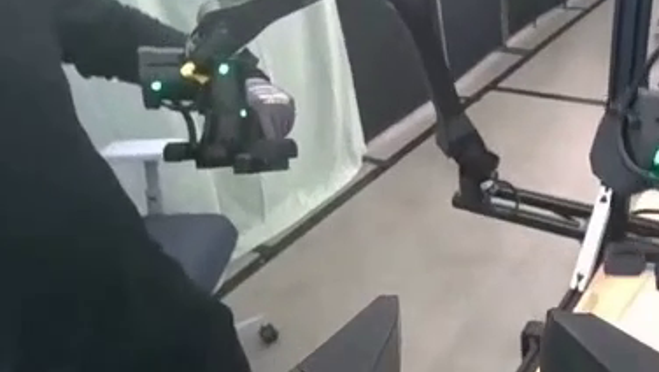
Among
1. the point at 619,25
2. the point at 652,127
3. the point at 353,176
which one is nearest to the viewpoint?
the point at 652,127

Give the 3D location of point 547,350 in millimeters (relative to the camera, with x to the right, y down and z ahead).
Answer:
(37, 28, 91)

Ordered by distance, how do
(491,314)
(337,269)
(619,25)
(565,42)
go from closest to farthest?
(619,25) → (491,314) → (337,269) → (565,42)

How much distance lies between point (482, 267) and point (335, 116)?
108.3cm

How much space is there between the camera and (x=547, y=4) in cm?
435.4

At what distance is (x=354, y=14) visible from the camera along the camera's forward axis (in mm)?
2812

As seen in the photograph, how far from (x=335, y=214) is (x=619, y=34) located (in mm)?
2049

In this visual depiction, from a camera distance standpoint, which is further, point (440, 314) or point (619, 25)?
point (440, 314)

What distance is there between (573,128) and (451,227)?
1059 mm

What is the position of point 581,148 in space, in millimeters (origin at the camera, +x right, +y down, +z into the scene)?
(1261, -192, 2723)

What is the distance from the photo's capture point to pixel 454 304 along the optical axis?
1.985 meters

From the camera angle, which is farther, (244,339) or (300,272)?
(300,272)

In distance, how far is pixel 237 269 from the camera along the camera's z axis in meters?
2.429

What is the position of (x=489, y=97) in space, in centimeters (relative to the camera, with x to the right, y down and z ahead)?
(99.0, -54.5, 343.9)

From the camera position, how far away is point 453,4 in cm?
341.8

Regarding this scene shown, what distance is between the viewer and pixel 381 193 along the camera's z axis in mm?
2747

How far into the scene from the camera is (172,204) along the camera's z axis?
6.822 ft

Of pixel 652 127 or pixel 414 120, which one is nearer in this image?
pixel 652 127

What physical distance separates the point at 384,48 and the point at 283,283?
4.627 feet

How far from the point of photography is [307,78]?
262.0 centimetres

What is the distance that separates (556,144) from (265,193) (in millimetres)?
1473

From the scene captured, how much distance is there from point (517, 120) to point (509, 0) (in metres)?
1.218

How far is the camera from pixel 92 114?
184.9cm
